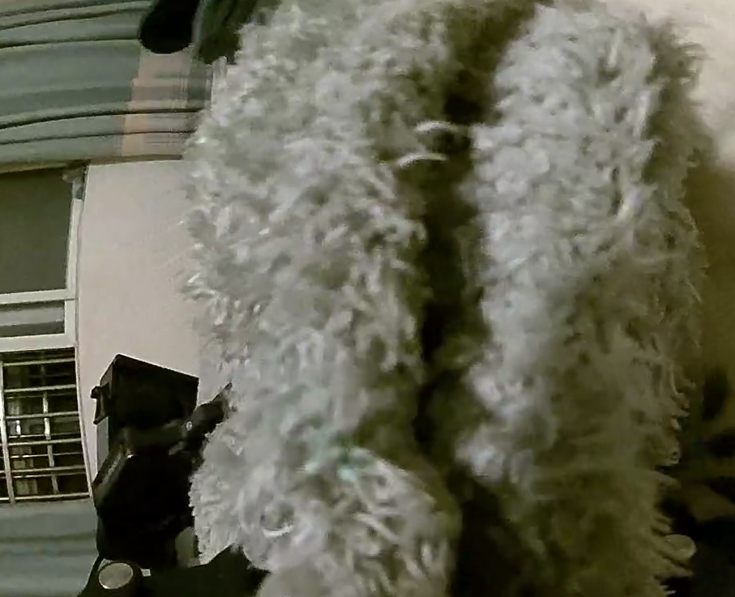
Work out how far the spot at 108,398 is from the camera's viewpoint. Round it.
25cm.
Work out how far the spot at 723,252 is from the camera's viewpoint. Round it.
11cm.
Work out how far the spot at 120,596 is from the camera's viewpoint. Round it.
7cm.
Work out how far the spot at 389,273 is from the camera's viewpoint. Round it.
7cm.
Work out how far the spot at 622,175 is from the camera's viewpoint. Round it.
6cm.
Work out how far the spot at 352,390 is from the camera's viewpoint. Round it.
7cm.
